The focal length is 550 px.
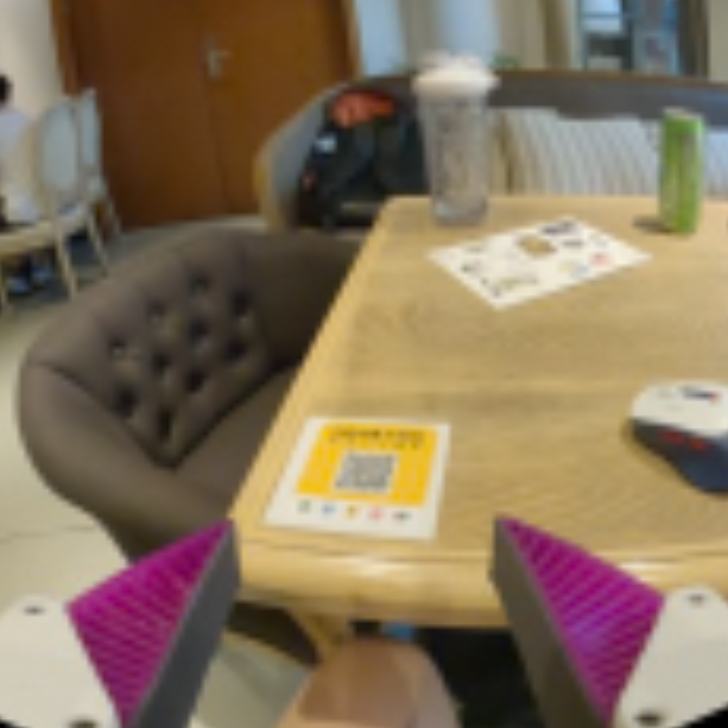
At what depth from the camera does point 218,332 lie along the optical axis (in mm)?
877

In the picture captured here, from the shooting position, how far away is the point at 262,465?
0.37 meters

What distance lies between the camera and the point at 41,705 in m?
0.07

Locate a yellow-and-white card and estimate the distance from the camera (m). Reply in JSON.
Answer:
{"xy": [364, 477], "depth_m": 0.346}

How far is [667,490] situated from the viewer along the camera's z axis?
0.970 feet

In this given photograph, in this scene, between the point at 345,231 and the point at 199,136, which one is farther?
the point at 199,136

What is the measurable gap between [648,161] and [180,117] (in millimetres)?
2763

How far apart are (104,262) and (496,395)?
2.89 m

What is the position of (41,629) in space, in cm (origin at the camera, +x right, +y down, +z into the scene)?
(-6.3, 5.5, 8.7)

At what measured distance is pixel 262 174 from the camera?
53.13 inches

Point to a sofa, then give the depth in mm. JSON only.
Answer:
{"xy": [591, 155], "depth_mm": 1303}

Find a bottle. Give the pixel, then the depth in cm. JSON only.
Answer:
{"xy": [674, 174], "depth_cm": 56.8}

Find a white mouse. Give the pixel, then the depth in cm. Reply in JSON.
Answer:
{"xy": [693, 414], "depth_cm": 29.8}

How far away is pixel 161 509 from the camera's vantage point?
1.570ft

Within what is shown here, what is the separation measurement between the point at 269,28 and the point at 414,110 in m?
1.77

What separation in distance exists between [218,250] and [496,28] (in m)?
2.51

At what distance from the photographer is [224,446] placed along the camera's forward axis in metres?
0.82

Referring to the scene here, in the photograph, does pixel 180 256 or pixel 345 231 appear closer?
pixel 180 256

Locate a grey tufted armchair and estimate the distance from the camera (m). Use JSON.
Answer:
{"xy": [161, 357], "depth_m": 0.781}

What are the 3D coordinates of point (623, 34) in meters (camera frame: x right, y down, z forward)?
(1.329, -1.615, 2.192)

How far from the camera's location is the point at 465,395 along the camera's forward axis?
1.322 feet

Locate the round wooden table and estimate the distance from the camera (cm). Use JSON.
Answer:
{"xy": [591, 357], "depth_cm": 41.9}

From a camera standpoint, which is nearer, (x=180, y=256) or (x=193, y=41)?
(x=180, y=256)
